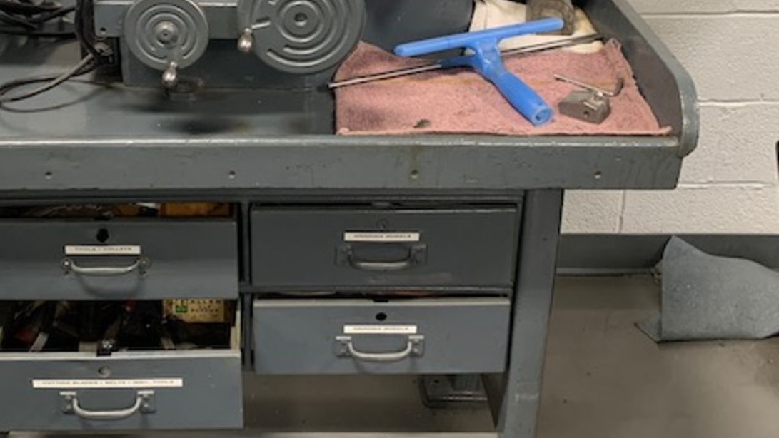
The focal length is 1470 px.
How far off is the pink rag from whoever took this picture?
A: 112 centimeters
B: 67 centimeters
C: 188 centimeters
C
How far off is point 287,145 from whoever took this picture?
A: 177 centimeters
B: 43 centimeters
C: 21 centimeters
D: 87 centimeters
A
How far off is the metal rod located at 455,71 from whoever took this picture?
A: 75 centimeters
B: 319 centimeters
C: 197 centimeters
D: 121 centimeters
C
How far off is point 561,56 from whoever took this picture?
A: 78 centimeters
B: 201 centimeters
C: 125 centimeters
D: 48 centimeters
B
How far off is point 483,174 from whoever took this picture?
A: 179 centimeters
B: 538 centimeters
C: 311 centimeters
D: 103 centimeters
A
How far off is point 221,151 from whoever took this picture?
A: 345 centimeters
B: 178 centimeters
B
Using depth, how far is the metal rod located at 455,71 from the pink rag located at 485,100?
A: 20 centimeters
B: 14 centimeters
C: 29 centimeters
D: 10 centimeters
D
